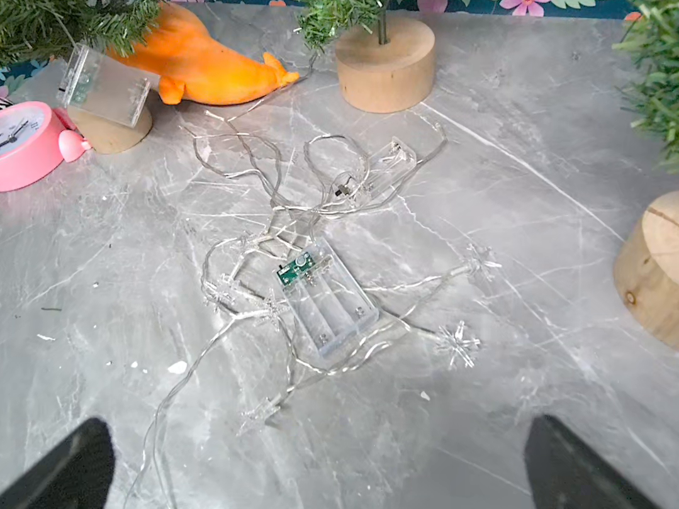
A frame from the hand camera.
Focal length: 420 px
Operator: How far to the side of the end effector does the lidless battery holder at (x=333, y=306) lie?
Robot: right by 0.017 m
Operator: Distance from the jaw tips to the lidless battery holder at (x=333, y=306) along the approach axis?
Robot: ~0.194 m
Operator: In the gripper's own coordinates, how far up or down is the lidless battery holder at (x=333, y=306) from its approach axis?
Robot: down by 0.127 m
